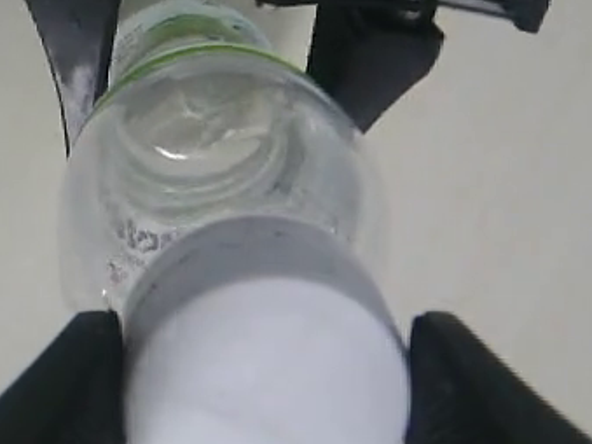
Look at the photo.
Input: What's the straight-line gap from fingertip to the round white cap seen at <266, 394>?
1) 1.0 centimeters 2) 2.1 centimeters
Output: 2
